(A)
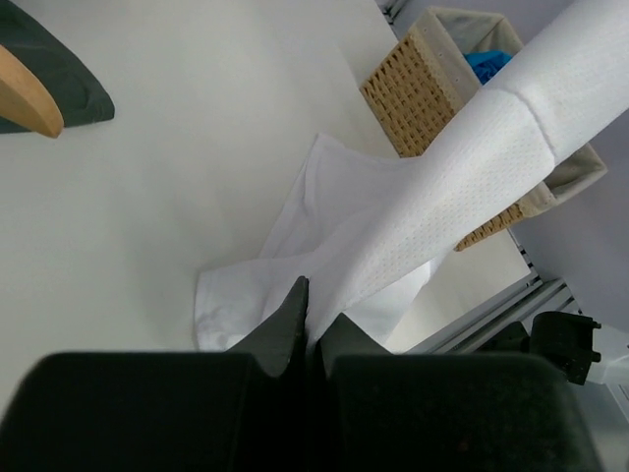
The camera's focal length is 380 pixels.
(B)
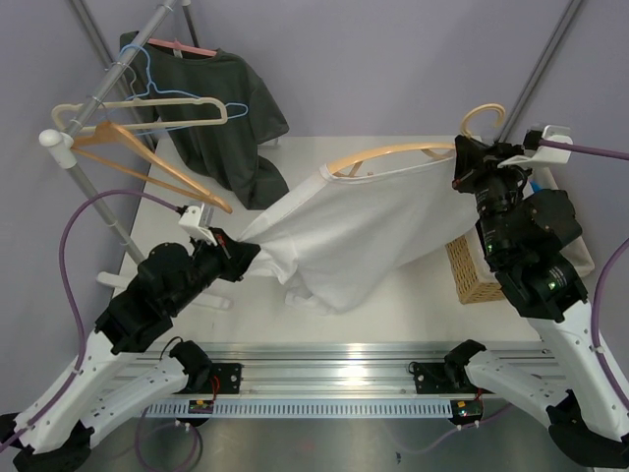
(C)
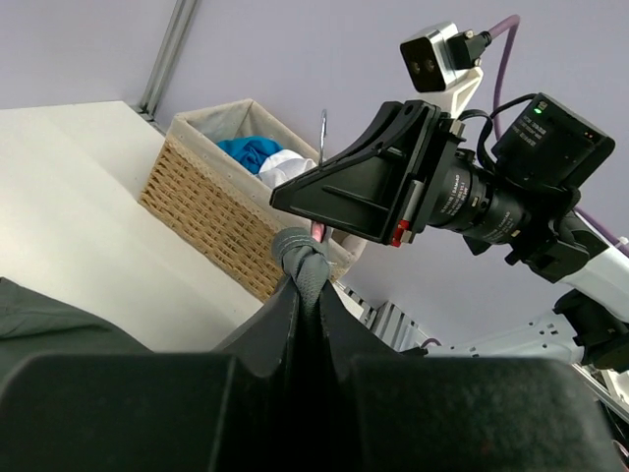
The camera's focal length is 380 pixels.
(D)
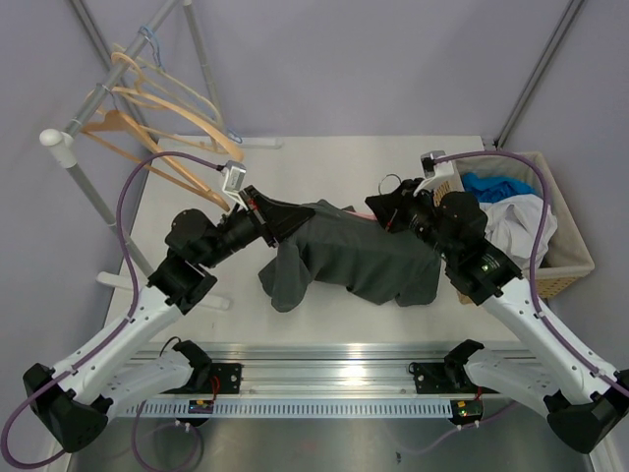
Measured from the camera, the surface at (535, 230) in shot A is 78.7 cm away.
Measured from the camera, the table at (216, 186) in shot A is 48.7 cm away.
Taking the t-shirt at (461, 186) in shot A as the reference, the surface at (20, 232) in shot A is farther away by 26.7 cm.
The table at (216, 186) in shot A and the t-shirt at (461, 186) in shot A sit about 42.4 cm from each other.
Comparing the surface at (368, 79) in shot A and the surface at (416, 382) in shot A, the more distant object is the surface at (368, 79) in shot A.
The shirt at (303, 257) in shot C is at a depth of 13.9 cm.
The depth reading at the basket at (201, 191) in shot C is 60.6 cm.
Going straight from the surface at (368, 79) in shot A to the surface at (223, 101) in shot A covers 28.4 cm.
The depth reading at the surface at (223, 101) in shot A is 54.7 cm.
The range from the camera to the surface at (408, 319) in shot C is 87.7 cm.
